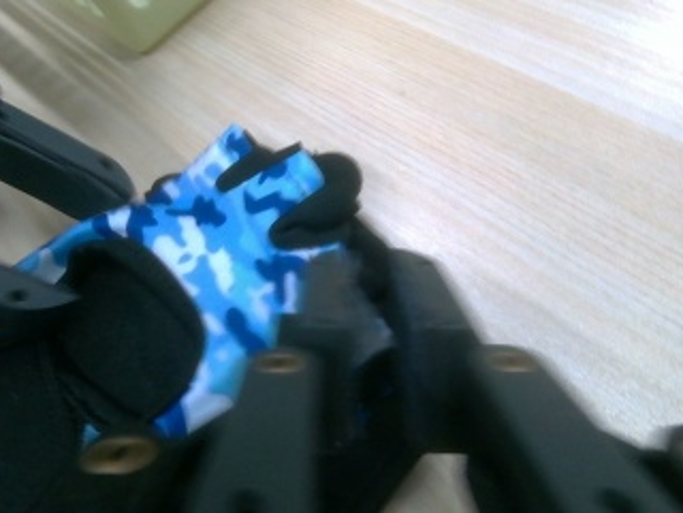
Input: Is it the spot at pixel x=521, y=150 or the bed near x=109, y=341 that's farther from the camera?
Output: can't see any bed
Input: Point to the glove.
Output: x=201, y=234
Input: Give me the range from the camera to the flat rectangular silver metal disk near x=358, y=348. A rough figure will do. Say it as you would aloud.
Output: not found
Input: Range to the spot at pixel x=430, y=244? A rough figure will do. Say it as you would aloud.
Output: thirteen centimetres
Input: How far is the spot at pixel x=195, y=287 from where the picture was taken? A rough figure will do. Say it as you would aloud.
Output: ten centimetres
